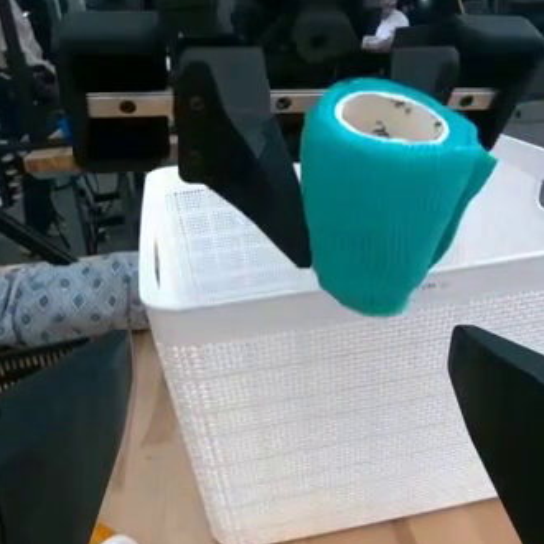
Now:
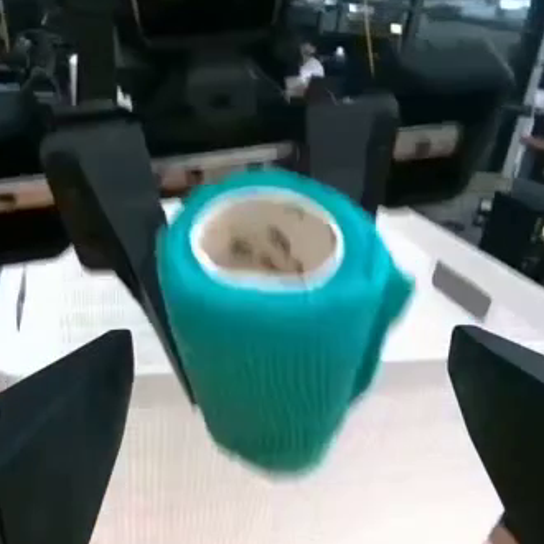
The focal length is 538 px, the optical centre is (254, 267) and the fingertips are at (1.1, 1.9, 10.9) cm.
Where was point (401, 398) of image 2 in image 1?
[507, 301]
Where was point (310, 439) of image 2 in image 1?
[409, 266]
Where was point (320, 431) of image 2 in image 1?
[418, 259]
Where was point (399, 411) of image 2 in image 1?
[510, 313]
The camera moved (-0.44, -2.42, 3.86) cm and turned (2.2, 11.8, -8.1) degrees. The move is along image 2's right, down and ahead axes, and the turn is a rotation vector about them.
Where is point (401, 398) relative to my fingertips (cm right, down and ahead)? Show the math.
Same point in image 1: (507, 301)
Lens distortion: small
Corrected for the turn = (507, 301) rotated by (-2.2, -11.8, 8.1) degrees = (375, 344)
Parallax in y = 344 - 398 = -54 px
Pixels from centre = 344 - 267 = 77 px
Depth = (focal length · move down - pixels from centre · move ahead) / parallax = (538 · (-2.42) - 77 · 3.86) / (-54) = (-1301.96 - 297.22) / (-54) = -1599.18 / (-54) = 29.6 cm
Right of the camera = (x - centre x) · depth / focal length = (401 - 254) · 29.6 / 538 = 8.1 cm
Down from the camera = (y - centre y) · depth / focal length = (398 - 267) · 29.6 / 538 = 7.2 cm
From the fingertips = (right, down, depth) - fingertips = (8.1, 7.2, 29.6) - (1.1, 1.9, 10.9) = (7.0, 5.3, 18.7) cm
Between the fingers? no
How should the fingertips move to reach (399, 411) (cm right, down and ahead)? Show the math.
Same point in image 1: (510, 313)
Lens distortion: small
Corrected for the turn = (510, 313) rotated by (-2.2, -11.8, 8.1) degrees = (376, 356)
Parallax in y = 356 - 411 = -55 px
Pixels from centre = 356 - 267 = 89 px
Depth = (focal length · move down - pixels from centre · move ahead) / parallax = (538 · (-2.42) - 89 · 3.86) / (-55) = (-1301.96 - 343.54) / (-55) = -1645.5 / (-55) = 29.9 cm
Right of the camera = (x - centre x) · depth / focal length = (399 - 254) · 29.9 / 538 = 8.1 cm
Down from the camera = (y - centre y) · depth / focal length = (411 - 267) · 29.9 / 538 = 8.0 cm
From the fingertips = (right, down, depth) - fingertips = (8.1, 8.0, 29.9) - (1.1, 1.9, 10.9) = (7.0, 6.1, 19.0) cm
Between the fingers? no
